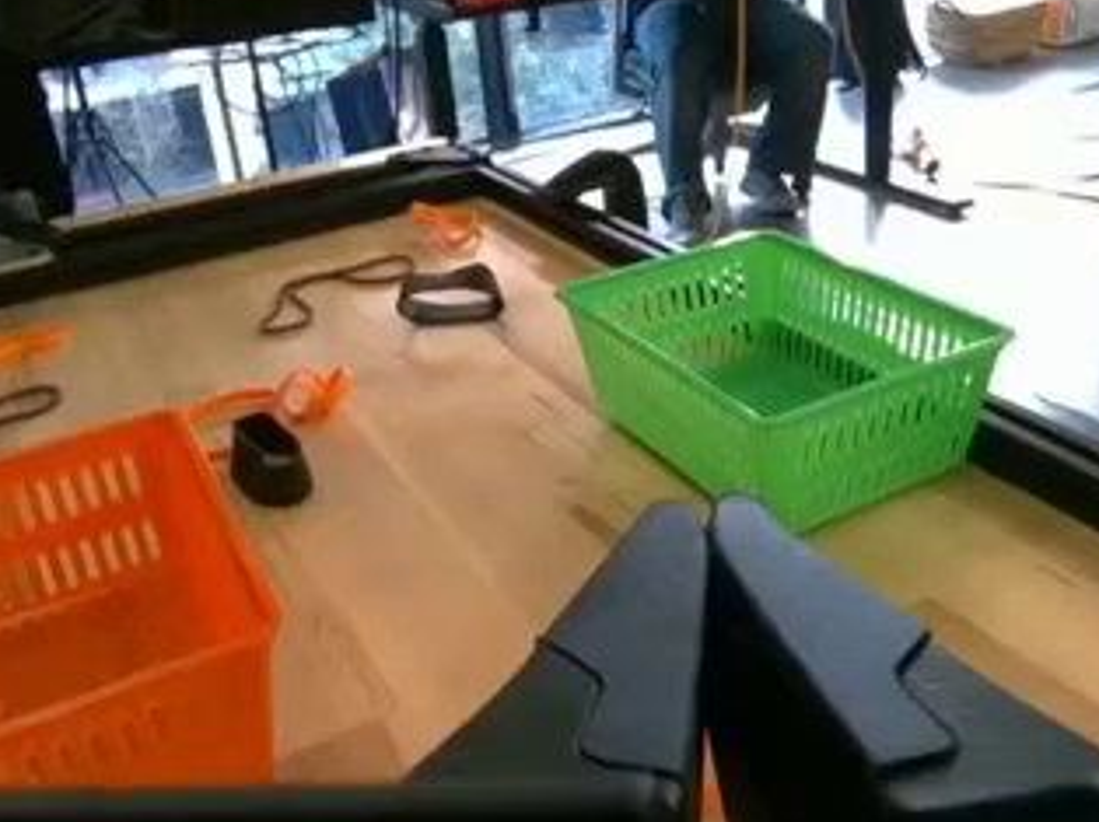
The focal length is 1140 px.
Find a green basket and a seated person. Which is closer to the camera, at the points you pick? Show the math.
Green basket: at (792, 372), depth ≈ 49.8 cm
Seated person: at (722, 19), depth ≈ 293.8 cm
Compare the depths: 49.8 < 293.8
Closer to the camera: green basket
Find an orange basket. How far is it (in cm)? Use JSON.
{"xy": [22, 596], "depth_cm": 38.2}
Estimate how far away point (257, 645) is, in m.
0.276
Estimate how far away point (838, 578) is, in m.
0.084
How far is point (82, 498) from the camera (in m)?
0.387
